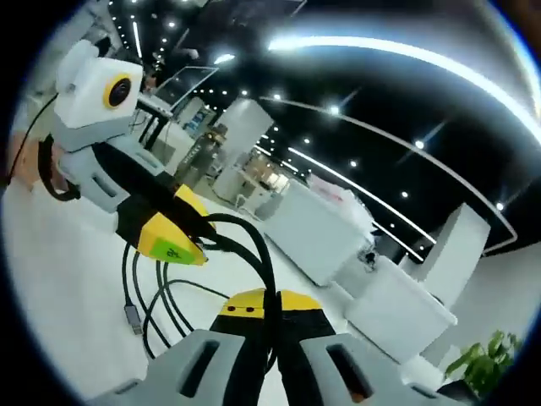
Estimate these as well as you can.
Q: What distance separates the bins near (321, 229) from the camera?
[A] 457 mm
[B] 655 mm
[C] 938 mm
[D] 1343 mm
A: B
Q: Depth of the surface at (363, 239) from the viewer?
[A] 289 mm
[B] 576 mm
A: B
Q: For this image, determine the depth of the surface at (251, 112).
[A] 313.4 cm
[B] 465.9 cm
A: B
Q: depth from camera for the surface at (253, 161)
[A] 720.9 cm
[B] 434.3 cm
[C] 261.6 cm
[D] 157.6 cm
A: B
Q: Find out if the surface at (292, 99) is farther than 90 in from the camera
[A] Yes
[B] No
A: A
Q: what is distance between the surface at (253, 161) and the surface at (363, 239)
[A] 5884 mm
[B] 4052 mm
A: B
